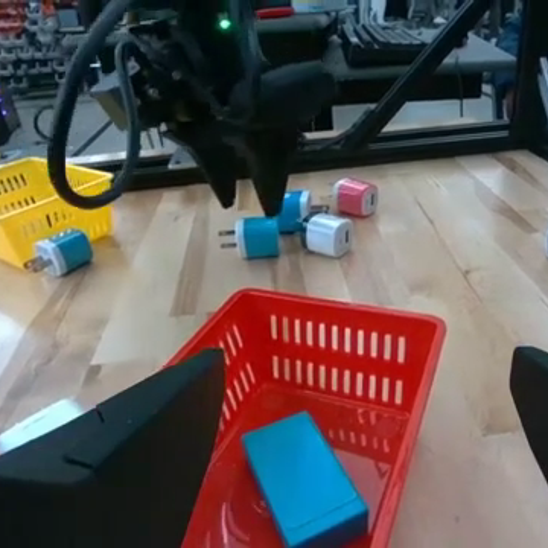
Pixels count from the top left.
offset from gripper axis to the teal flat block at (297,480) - 22 millimetres to the left and 96 millimetres down
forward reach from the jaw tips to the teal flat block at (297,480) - 70 millimetres
